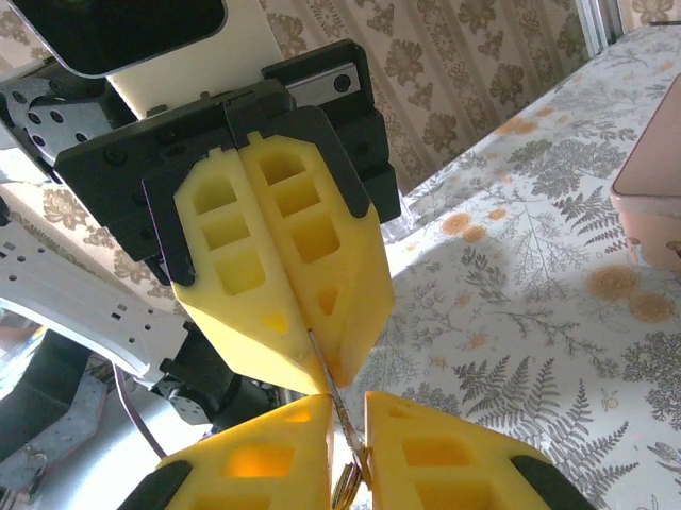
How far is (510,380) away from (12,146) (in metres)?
0.390

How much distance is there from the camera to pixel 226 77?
136 millimetres

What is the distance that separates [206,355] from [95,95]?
0.286 metres

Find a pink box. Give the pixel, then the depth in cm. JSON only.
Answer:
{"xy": [654, 191], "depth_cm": 30.8}

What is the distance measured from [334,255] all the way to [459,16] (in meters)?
0.701

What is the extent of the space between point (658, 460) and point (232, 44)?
1.120ft

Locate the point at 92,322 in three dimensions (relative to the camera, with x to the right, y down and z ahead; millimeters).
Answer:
(-226, 61, 371)

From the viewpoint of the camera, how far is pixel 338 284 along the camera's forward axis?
0.091m

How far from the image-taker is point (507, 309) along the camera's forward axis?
0.415 meters

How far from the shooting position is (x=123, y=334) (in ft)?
1.253

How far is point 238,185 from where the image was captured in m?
0.103

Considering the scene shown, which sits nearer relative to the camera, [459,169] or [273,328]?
[273,328]

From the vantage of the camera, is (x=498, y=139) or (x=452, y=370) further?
(x=498, y=139)

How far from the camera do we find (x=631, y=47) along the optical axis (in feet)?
2.029

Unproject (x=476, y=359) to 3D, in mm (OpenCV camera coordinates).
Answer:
(126, 100, 395)

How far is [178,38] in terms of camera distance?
10.6 cm

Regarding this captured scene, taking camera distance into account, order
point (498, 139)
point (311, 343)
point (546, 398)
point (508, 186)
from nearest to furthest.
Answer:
point (311, 343)
point (546, 398)
point (508, 186)
point (498, 139)

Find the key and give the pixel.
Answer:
(337,402)

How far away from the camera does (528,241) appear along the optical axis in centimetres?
46.2
